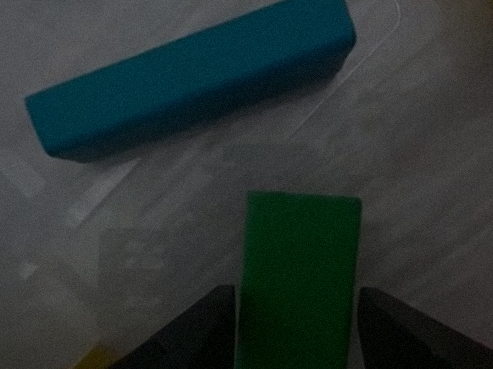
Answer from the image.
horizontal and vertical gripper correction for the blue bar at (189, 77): 25 mm left / 54 mm up
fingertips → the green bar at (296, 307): 16 mm
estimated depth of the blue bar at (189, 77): 88 mm
